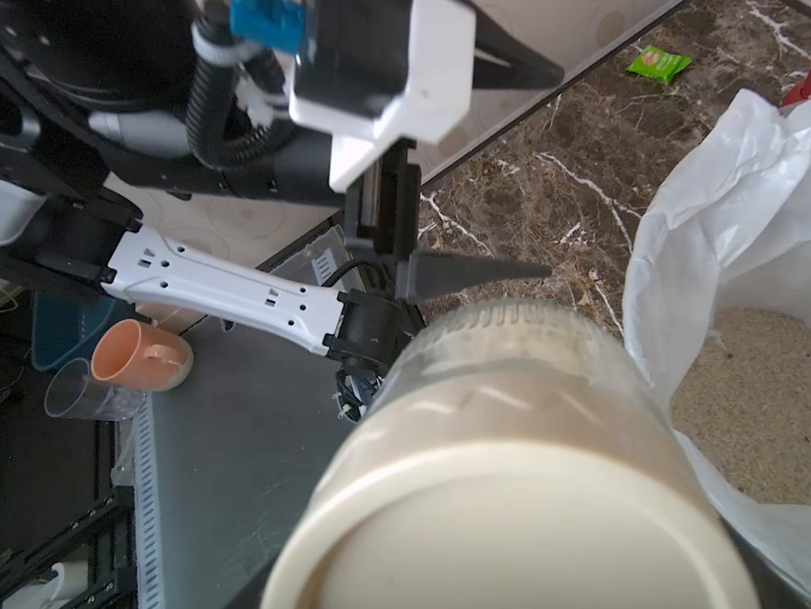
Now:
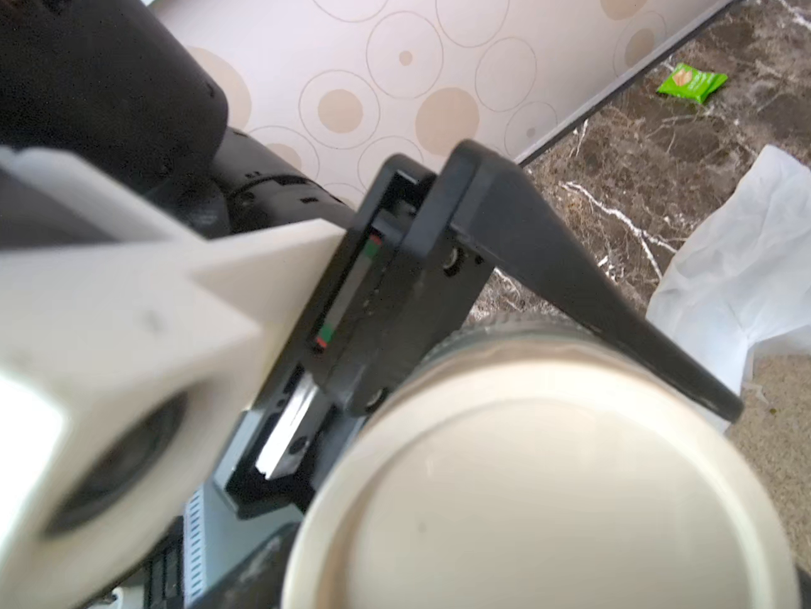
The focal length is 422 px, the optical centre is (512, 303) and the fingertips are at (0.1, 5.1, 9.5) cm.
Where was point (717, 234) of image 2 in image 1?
[693, 169]
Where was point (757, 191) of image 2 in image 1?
[731, 128]
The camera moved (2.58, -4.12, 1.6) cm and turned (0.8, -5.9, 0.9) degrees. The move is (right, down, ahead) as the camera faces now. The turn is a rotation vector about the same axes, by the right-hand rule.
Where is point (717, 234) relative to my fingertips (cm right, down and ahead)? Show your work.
Same point in image 1: (693, 169)
Lens distortion: small
Corrected for the turn = (693, 169) rotated by (-0.8, 5.9, -0.9) degrees = (744, 165)
Disparity in y = 165 - 234 = -69 px
Pixels from centre = 165 - 303 = -138 px
Depth = (focal length * move down - pixels from centre * move ahead) / disparity = (422 * (-4.12) - (-138) * 1.6) / (-69) = (-1738.64 - (-220.8)) / (-69) = -1517.84 / (-69) = 22.0 cm
Right of the camera ~ 10.6 cm
Down from the camera ~ -3.3 cm
From the fingertips = (right, down, depth) - fingertips = (10.6, -3.3, 22.0) - (0.1, 5.1, 9.5) = (10.5, -8.4, 12.5) cm
Between the fingers? no
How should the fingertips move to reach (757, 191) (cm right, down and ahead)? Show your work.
Same point in image 1: (731, 128)
Lens distortion: small, but non-square pixels can throw off triangulation
Depth by eye ~ 21.5 cm
Right of the camera ~ 12.4 cm
Down from the camera ~ -5.3 cm
From the fingertips = (right, down, depth) - fingertips = (12.4, -5.3, 21.5) - (0.1, 5.1, 9.5) = (12.3, -10.4, 12.0) cm
Between the fingers? no
